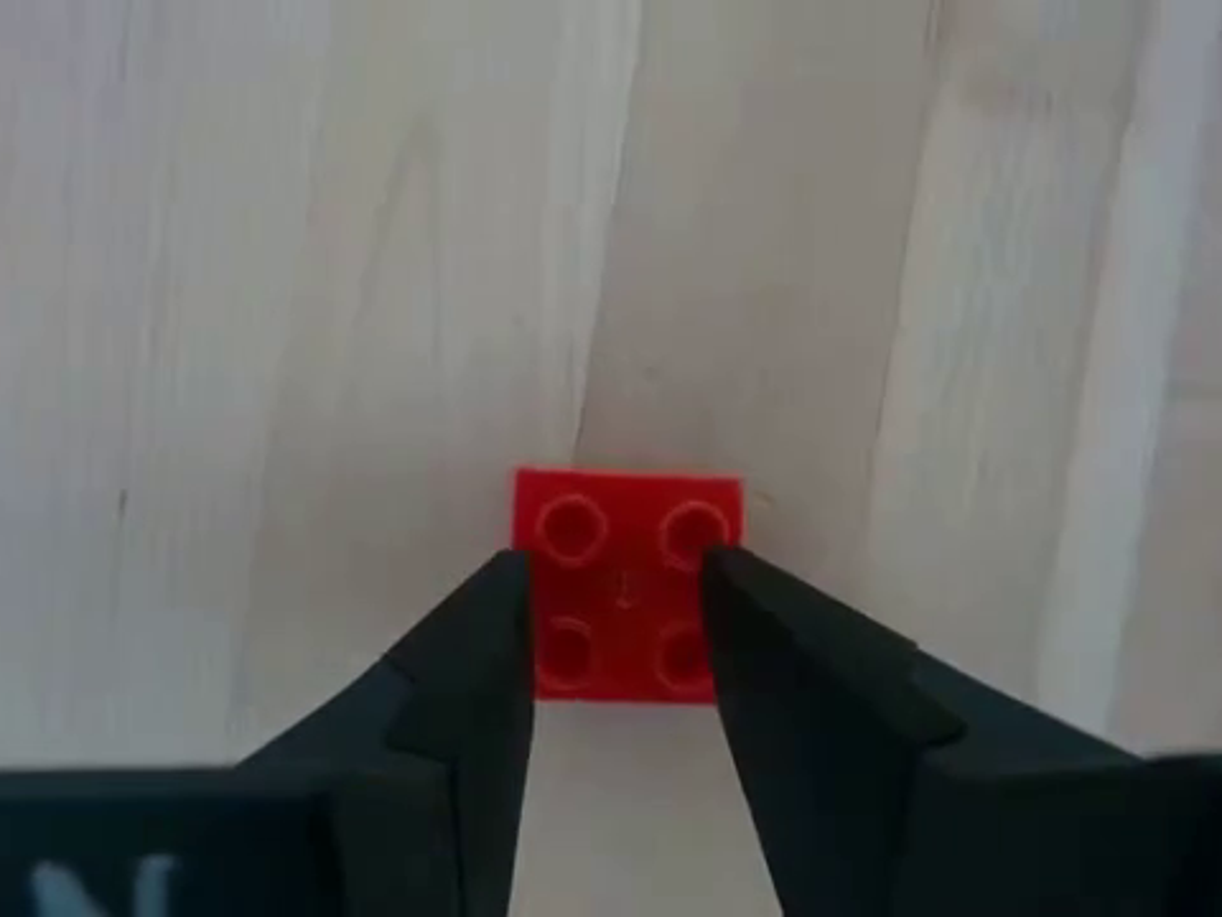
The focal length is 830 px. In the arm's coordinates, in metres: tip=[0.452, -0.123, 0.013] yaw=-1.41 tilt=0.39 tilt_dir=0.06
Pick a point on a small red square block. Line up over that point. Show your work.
Small red square block: pixel (614, 533)
Going straight down, the gripper lands at: (620, 593)
Error right in the image ≈ -0.001 m
Error up in the image ≈ 0.008 m
Image right, in the arm's axes = (cos(yaw), sin(yaw)) = (cos(-1.41), sin(-1.41)) = (0.160, -0.987)
Image up, in the arm's axes = (-sin(yaw), cos(yaw)) = (0.987, 0.160)
Move = error right × image right + error up × image up = -0.001 × (0.160, -0.987) + 0.008 × (0.987, 0.160) = (0.008, 0.002) m
Goal = tip + move = (0.452, -0.123) + (0.008, 0.002) = (0.460, -0.121) m
Distance to move = √(0.008² + 0.002²) = 0.008 m
Lined up before the move (within 0.02 m)? 0.008 < 0.02, so yes
